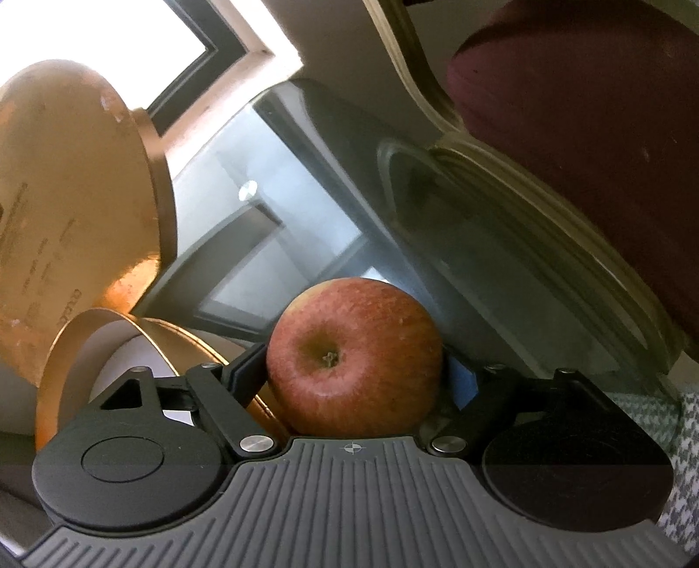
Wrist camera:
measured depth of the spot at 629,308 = 16.2 cm
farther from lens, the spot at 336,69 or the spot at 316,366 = the spot at 336,69
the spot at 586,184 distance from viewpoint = 17.8 cm
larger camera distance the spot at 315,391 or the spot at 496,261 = the spot at 496,261
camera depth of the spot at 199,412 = 7.8 cm
